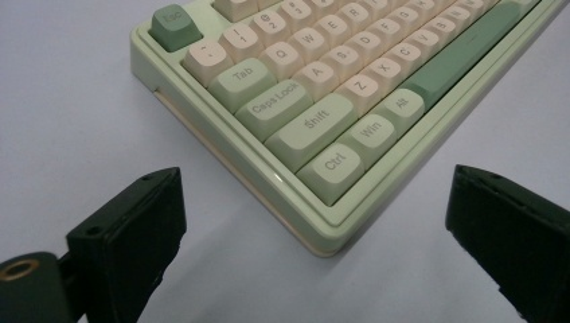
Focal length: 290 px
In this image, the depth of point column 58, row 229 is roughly 0.12 m.
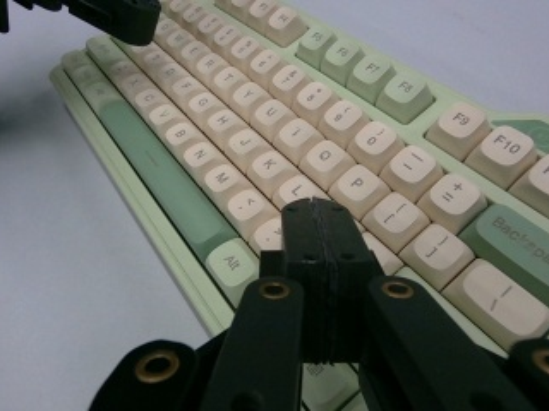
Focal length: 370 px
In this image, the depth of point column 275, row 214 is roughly 0.15 m.
